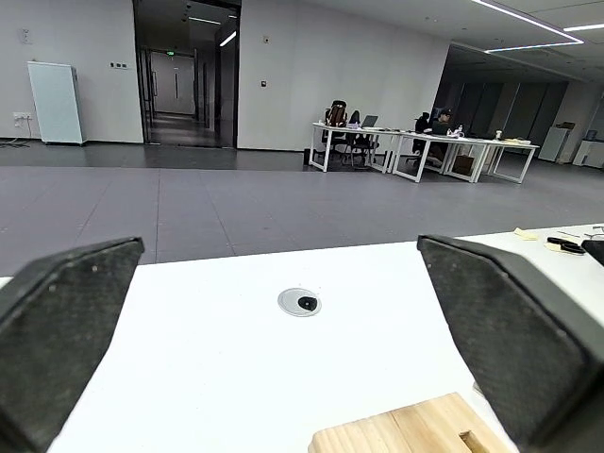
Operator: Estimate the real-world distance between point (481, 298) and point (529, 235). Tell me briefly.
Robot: Straight line: 93.0 cm.
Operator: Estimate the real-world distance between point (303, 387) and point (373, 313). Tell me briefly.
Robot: Straight line: 16.2 cm.
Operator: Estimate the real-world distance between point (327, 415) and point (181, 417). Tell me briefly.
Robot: Straight line: 12.6 cm.
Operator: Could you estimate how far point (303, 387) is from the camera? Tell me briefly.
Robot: Depth: 28.2 cm.
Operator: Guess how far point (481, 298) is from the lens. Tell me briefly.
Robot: That's 6.7 cm.
